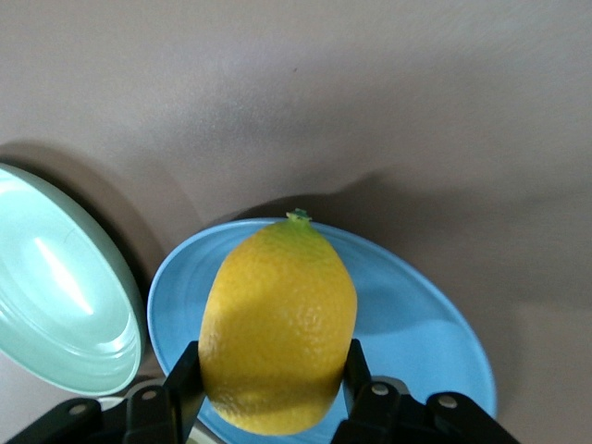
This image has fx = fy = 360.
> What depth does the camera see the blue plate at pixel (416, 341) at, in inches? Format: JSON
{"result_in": 7.4}
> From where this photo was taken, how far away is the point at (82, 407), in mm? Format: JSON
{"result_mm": 103}
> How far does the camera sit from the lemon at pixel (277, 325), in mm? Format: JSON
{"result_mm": 119}
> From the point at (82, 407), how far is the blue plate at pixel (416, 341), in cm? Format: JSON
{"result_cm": 15.2}
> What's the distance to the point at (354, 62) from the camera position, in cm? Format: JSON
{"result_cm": 15.6}
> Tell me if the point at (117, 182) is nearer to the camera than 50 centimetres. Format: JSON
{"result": true}
